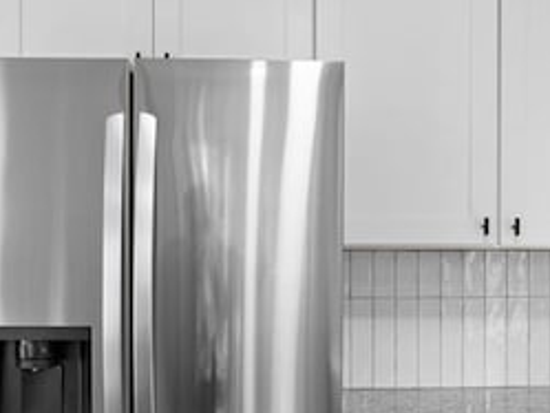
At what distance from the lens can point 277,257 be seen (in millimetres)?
1916

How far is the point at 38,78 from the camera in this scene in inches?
74.5

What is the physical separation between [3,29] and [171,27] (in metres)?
0.44

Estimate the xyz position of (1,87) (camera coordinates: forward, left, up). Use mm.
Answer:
(1888, 550, 238)

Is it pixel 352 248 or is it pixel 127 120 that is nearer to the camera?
pixel 127 120

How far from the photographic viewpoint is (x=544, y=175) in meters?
2.55

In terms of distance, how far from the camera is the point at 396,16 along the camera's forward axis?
253 cm

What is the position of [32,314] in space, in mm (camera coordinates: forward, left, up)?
(1868, 490, -218)

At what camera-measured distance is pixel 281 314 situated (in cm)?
192

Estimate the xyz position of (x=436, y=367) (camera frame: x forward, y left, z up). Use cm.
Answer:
(286, -49, -49)

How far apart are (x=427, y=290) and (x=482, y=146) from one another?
54cm

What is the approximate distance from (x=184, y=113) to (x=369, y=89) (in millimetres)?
758

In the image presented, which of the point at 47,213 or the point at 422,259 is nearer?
the point at 47,213

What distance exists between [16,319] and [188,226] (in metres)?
0.39

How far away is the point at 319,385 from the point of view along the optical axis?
1926mm

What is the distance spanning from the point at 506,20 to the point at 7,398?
63.1 inches

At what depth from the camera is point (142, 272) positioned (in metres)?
1.88

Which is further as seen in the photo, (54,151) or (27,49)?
(27,49)

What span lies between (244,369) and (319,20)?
1.04 meters

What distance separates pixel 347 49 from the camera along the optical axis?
2.52 meters

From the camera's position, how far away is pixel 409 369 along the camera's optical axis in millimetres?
2851
